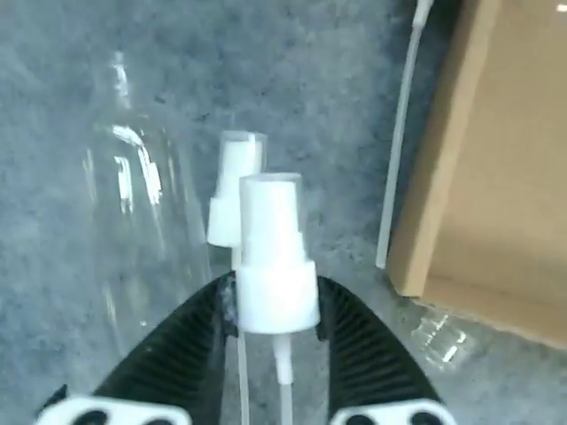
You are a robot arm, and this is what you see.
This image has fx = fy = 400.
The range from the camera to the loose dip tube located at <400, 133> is 15.0 cm.
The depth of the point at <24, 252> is 17.6 cm.
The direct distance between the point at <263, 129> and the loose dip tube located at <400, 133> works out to 5.2 cm.
